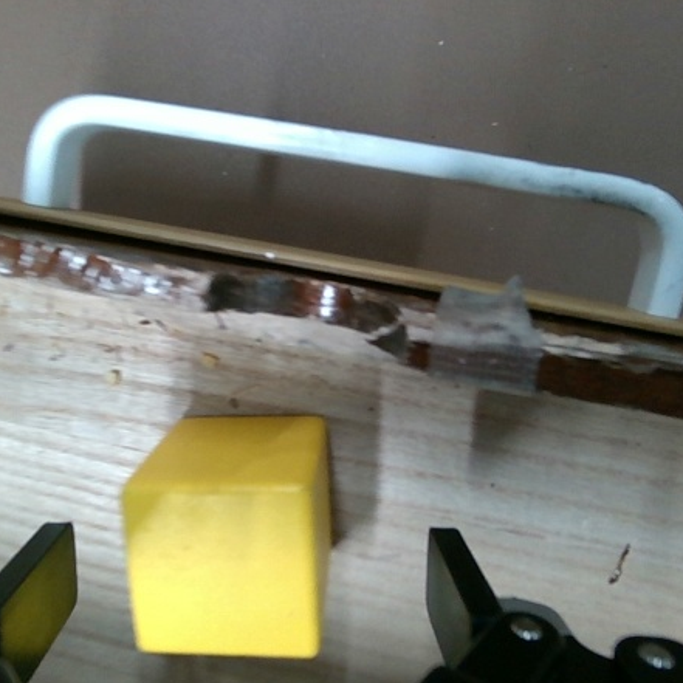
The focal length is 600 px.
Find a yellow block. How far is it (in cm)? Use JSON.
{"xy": [225, 505], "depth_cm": 14.7}
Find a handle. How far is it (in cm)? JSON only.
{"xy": [61, 135], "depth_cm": 15.3}
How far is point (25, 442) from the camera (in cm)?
20.8
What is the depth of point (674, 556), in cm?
18.7
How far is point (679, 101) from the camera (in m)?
0.261
